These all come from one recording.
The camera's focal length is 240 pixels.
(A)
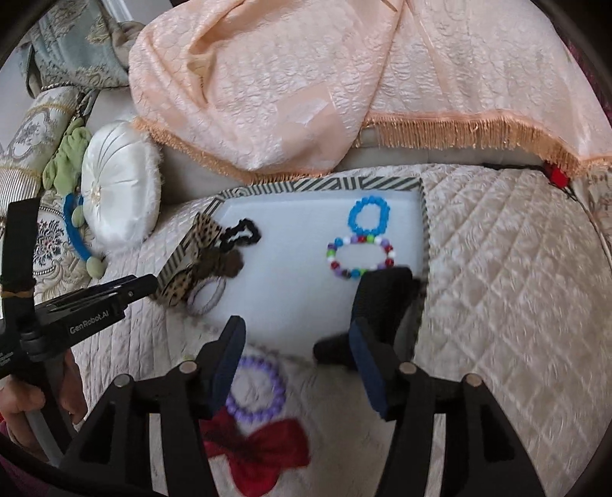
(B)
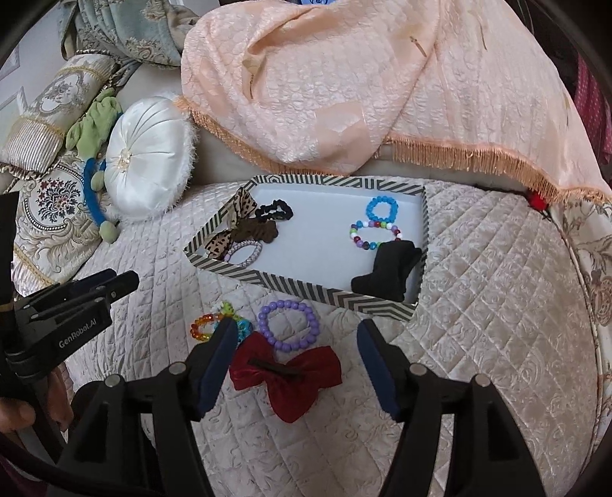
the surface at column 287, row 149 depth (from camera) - 448 mm
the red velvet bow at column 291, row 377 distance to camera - 188 mm
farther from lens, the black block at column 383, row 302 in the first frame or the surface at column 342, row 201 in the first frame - the surface at column 342, row 201 in the first frame
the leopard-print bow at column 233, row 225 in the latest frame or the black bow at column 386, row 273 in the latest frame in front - the black bow
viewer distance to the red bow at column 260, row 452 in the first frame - 125 mm
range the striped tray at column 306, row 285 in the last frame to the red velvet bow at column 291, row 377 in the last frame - 96 mm
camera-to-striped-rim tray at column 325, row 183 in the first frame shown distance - 313 mm
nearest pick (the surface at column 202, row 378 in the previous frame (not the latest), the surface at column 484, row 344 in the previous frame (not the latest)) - the surface at column 202, row 378 in the previous frame (not the latest)
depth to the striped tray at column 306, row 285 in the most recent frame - 245 mm
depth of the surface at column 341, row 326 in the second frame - 239 mm
